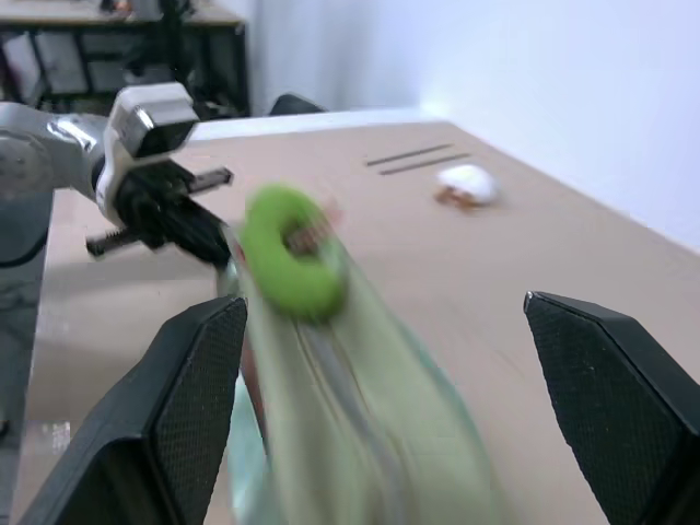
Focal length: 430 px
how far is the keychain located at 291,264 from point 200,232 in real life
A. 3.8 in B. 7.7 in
A
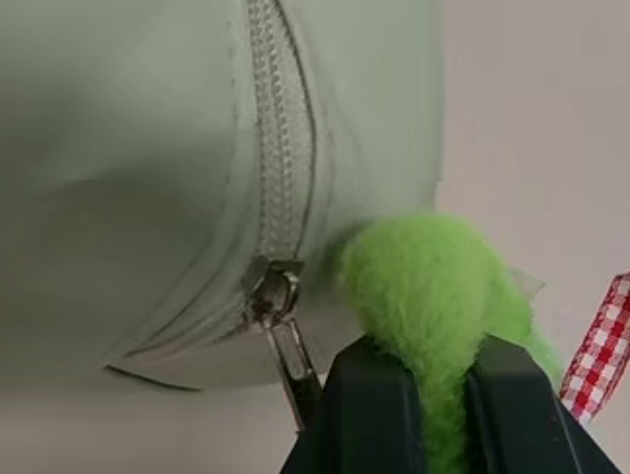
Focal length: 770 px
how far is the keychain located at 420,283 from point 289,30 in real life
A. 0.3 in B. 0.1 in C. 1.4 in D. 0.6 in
C
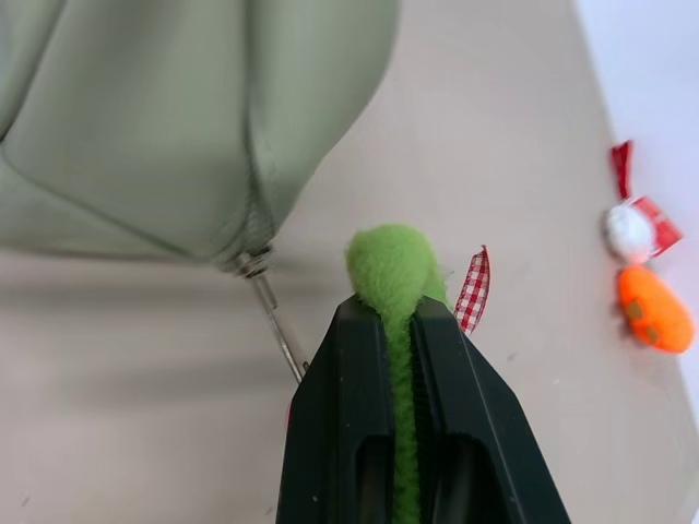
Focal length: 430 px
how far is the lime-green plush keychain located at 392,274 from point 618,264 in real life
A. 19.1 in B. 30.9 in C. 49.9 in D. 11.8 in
A
